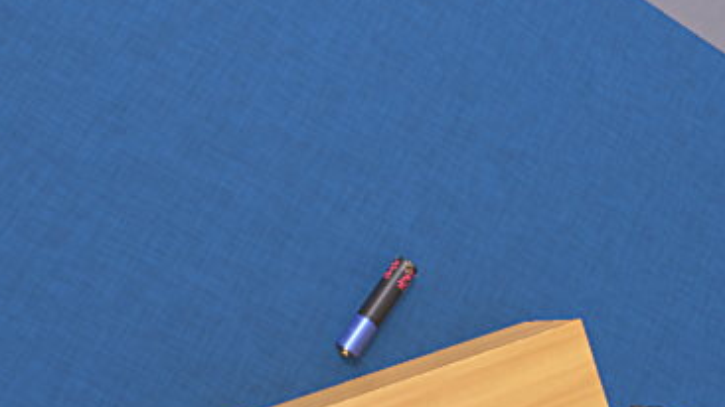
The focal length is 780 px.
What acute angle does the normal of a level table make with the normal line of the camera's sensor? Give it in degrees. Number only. 19
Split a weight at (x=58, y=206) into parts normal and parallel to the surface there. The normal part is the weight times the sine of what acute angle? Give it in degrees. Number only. 90
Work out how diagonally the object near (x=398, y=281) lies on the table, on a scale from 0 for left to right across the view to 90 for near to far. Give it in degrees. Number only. 53
